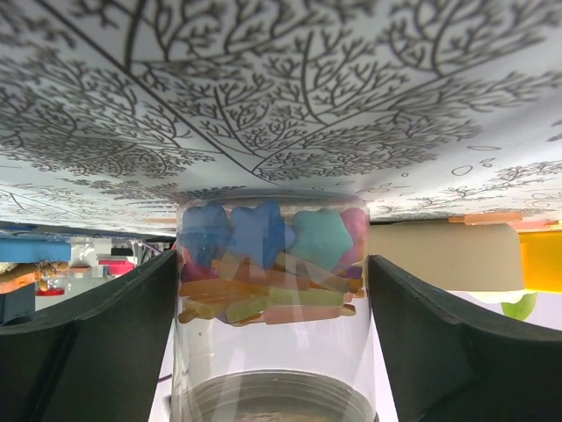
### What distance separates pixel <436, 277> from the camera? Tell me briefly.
Approximately 21.2 cm.

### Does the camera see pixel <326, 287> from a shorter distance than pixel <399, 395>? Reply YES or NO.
NO.

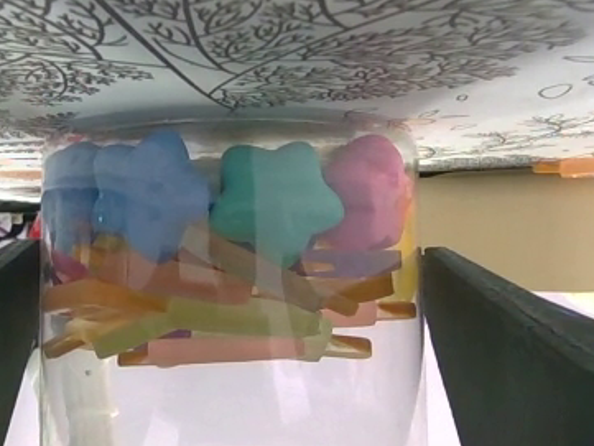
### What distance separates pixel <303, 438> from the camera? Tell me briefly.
Approximately 11.7 cm.

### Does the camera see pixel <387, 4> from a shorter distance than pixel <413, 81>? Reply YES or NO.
YES.

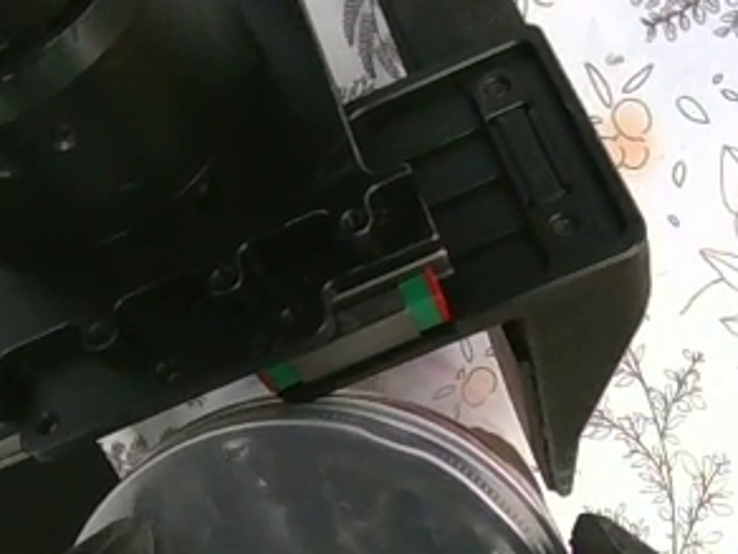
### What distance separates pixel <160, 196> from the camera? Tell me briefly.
Approximately 14.5 cm.

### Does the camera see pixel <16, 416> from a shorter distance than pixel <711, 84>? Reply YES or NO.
YES.

